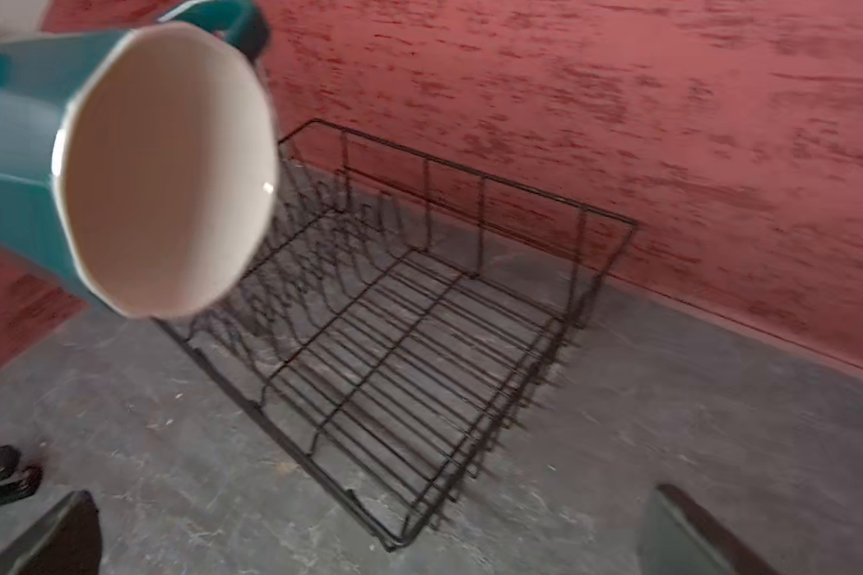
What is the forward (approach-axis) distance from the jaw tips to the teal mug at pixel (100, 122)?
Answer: approx. 73 mm
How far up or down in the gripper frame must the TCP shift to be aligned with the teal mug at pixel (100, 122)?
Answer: up 43 mm
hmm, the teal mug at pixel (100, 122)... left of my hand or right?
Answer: left
